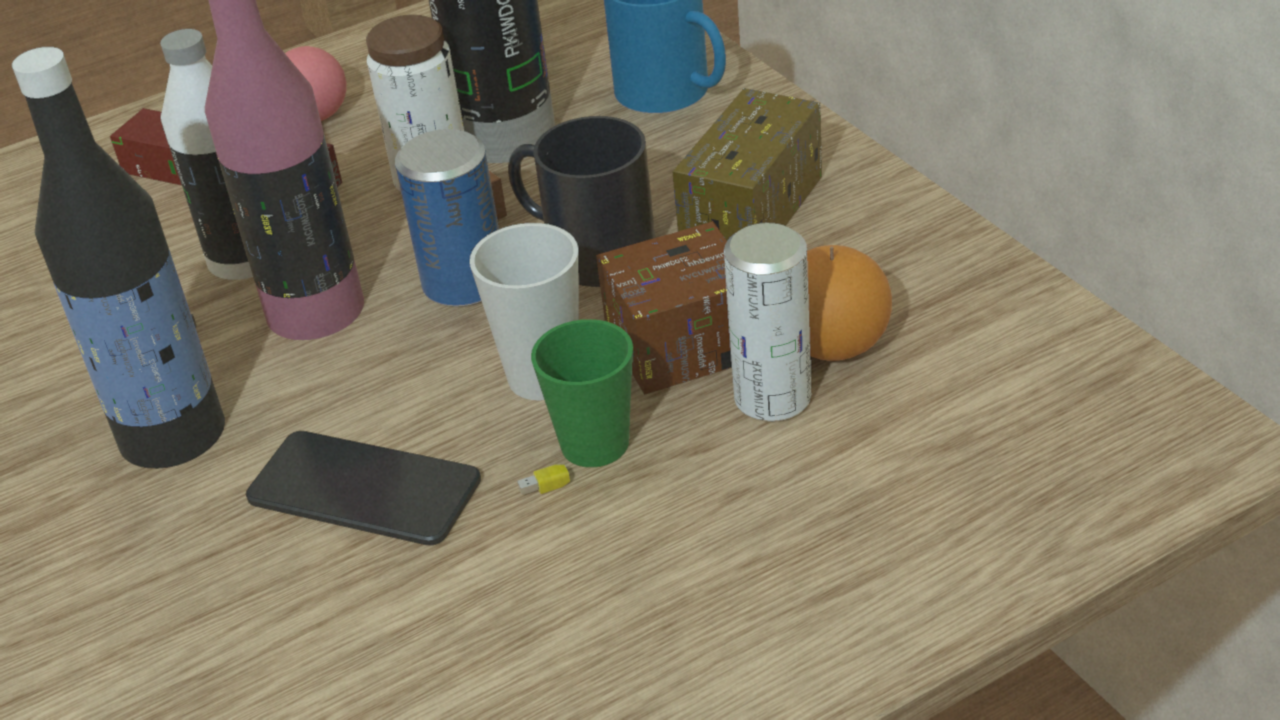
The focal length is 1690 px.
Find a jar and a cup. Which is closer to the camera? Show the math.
Jar: at (411, 81), depth ≈ 131.9 cm
Cup: at (529, 303), depth ≈ 112.2 cm
Compare the depths: 112.2 < 131.9
Closer to the camera: cup
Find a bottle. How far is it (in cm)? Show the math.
Position in the image: (117, 282)
Endpoints: (52, 278), (163, 235)
Apparent size = √((163 - 52)² + (278 - 235)²) = 119 px
Real size ≈ 7.4 cm
Distance = focal length · real size / apparent size = 1690 · 7.4 / 119 = 105.1 cm
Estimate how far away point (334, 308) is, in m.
1.257
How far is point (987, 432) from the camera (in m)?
1.124
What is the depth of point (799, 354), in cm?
111.7
